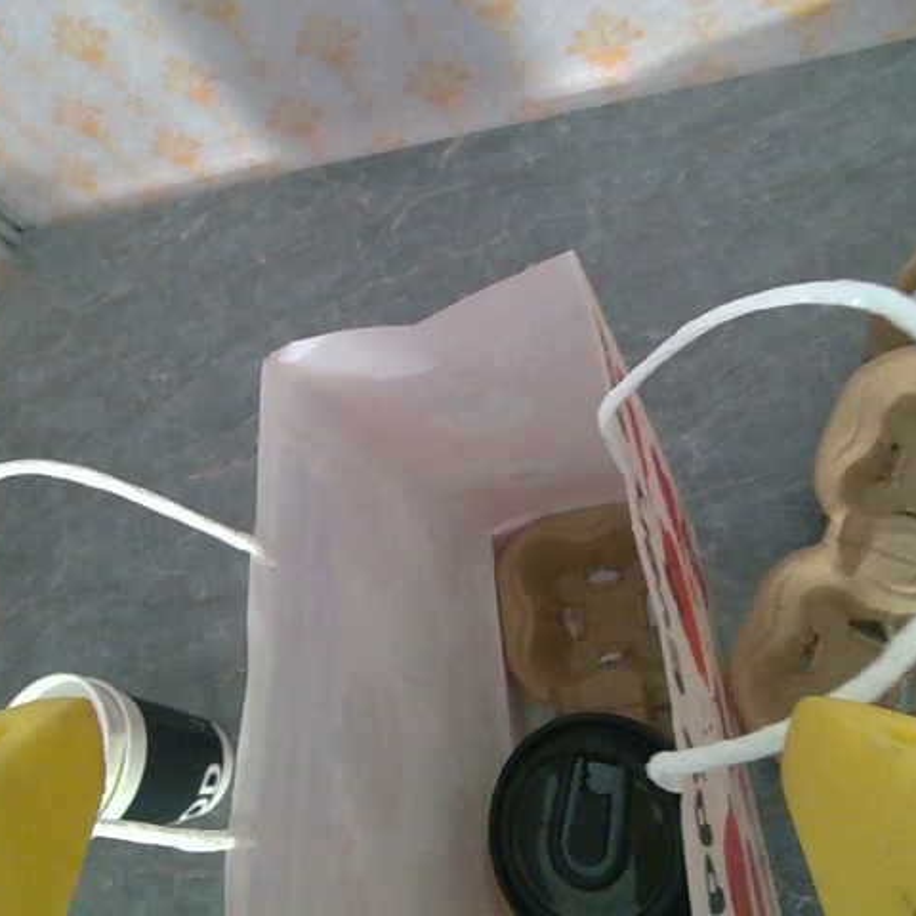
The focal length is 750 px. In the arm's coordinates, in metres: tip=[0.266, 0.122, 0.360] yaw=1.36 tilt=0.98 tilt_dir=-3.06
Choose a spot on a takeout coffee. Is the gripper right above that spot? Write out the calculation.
Takeout coffee: pixel (577, 831)
Where the gripper would land: (680, 790)
Error right in the picture ≈ -0.039 m
Error up in the picture ≈ -0.013 m
Picture right, in the arm's axes = (cos(yaw), sin(yaw)) = (cos(1.36), sin(1.36)) = (0.209, 0.978)
Picture up, in the arm's axes = (-sin(yaw), cos(yaw)) = (-0.978, 0.209)
Move = error right × picture right + error up × picture up = -0.039 × (0.209, 0.978) + (-0.013) × (-0.978, 0.209) = (0.005, -0.041) m
Target = tip + move = (0.266, 0.122) + (0.005, -0.041) = (0.271, 0.081) m
Distance to move = √(0.005² + (-0.041)²) = 0.041 m
Lined up (within 0.02 m)? 0.041 ≥ 0.02, so no
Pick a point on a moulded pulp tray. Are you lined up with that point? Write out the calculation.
Moulded pulp tray: pixel (586, 592)
Where the gripper would land: (680, 790)
Error right in the picture ≈ -0.052 m
Error up in the picture ≈ 0.111 m
Picture right, in the arm's axes = (cos(yaw), sin(yaw)) = (cos(1.36), sin(1.36)) = (0.209, 0.978)
Picture up, in the arm's axes = (-sin(yaw), cos(yaw)) = (-0.978, 0.209)
Move = error right × picture right + error up × picture up = -0.052 × (0.209, 0.978) + 0.111 × (-0.978, 0.209) = (-0.119, -0.028) m
Target = tip + move = (0.266, 0.122) + (-0.119, -0.028) = (0.147, 0.094) m
Distance to move = √((-0.119)² + (-0.028)²) = 0.122 m
Lined up (within 0.02 m)? 0.122 ≥ 0.02, so no
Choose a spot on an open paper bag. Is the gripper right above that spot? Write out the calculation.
Open paper bag: pixel (376, 573)
Where the gripper would land: (680, 790)
Error right in the picture ≈ -0.097 m
Error up in the picture ≈ 0.079 m
Picture right, in the arm's axes = (cos(yaw), sin(yaw)) = (cos(1.36), sin(1.36)) = (0.209, 0.978)
Picture up, in the arm's axes = (-sin(yaw), cos(yaw)) = (-0.978, 0.209)
Move = error right × picture right + error up × picture up = -0.097 × (0.209, 0.978) + 0.079 × (-0.978, 0.209) = (-0.098, -0.078) m
Target = tip + move = (0.266, 0.122) + (-0.098, -0.078) = (0.168, 0.044) m
Distance to move = √((-0.098)² + (-0.078)²) = 0.125 m
Lined up (within 0.02 m)? 0.125 ≥ 0.02, so no
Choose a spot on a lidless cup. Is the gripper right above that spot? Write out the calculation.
Lidless cup: pixel (138, 754)
Where the gripper would land: (680, 790)
Error right in the picture ≈ -0.285 m
Error up in the picture ≈ 0.023 m
Picture right, in the arm's axes = (cos(yaw), sin(yaw)) = (cos(1.36), sin(1.36)) = (0.209, 0.978)
Picture up, in the arm's axes = (-sin(yaw), cos(yaw)) = (-0.978, 0.209)
Move = error right × picture right + error up × picture up = -0.285 × (0.209, 0.978) + 0.023 × (-0.978, 0.209) = (-0.082, -0.274) m
Target = tip + move = (0.266, 0.122) + (-0.082, -0.274) = (0.184, -0.152) m
Distance to move = √((-0.082)² + (-0.274)²) = 0.286 m
Lined up (within 0.02 m)? 0.286 ≥ 0.02, so no
